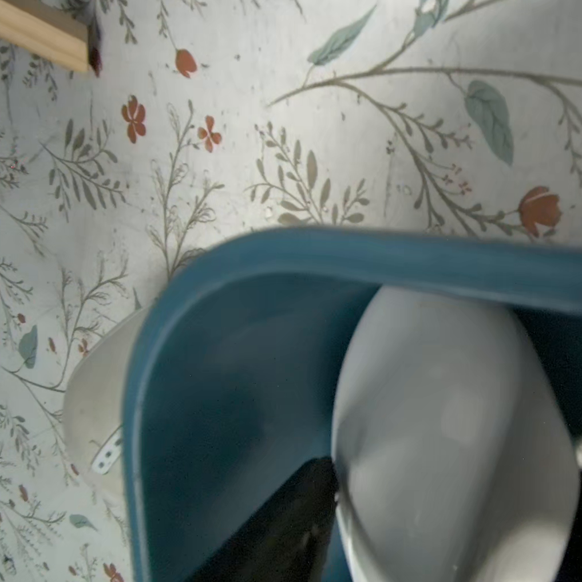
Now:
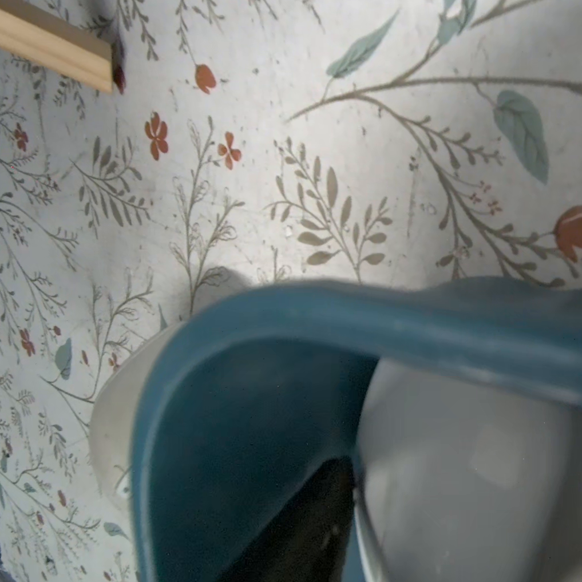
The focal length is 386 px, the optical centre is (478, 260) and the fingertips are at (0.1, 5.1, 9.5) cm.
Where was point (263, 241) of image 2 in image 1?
[243, 222]
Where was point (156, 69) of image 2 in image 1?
[134, 53]
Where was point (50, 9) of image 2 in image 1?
out of view
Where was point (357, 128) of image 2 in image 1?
[336, 113]
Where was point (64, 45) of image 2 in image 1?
[38, 24]
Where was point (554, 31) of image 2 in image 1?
[519, 27]
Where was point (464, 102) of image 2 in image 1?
[437, 90]
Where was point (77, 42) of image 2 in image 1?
[52, 21]
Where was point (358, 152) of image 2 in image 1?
[337, 136]
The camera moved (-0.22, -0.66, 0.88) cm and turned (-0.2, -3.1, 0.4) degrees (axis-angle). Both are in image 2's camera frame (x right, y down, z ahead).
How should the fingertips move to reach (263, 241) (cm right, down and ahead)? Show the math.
Match in image 1: (243, 222)
Lens distortion: small, but non-square pixels can throw off triangulation
Depth ~ 14.0 cm
Right of the camera = (x - centre x) * depth / focal length = (263 - 478) * 14.0 / 386 = -7.8 cm
Down from the camera = (y - centre y) * depth / focal length = (241 - 260) * 14.0 / 386 = -0.7 cm
From the fingertips = (right, down, depth) - fingertips = (-7.8, -0.7, 14.0) - (0.1, 5.1, 9.5) = (-7.9, -5.8, 4.5) cm
Would closing now pinch that exact spot? no
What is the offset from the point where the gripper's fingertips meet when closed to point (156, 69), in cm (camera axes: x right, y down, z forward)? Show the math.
Match in image 1: (134, 53)
Lens distortion: small
Corrected for the turn = (134, 53) rotated by (0.2, 3.1, -0.4) degrees = (168, 63)
Shift in x = 168 - 156 = 12 px
Pixels from centre = 168 - 478 = -310 px
Depth = (focal length * move right - pixels from centre * move ahead) / shift = (386 * (-0.22) - (-310) * 0.88) / 12 = (-84.92 - (-272.8)) / 12 = 187.88 / 12 = 15.7 cm
Right of the camera ~ -13.1 cm
Down from the camera ~ -7.2 cm
From the fingertips = (right, down, depth) - fingertips = (-13.1, -7.2, 15.7) - (0.1, 5.1, 9.5) = (-13.2, -12.3, 6.2) cm
Would closing now pinch that exact spot? no
